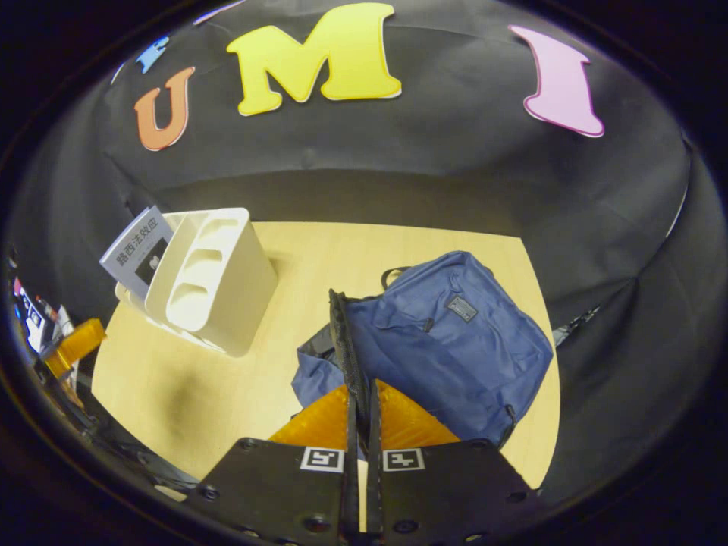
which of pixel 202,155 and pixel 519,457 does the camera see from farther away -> pixel 202,155
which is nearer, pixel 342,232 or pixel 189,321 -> pixel 189,321
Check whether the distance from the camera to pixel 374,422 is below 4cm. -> no
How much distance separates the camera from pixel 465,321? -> 36cm
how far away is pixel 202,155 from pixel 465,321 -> 75cm
